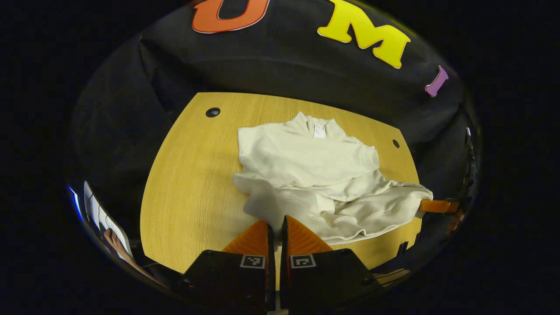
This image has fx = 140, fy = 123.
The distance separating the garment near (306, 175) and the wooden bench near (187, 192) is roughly 25.5cm.
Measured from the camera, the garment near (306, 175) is 27.0cm away.
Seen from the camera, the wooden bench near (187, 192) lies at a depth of 24.8cm.
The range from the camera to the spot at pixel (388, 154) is 37.6cm.
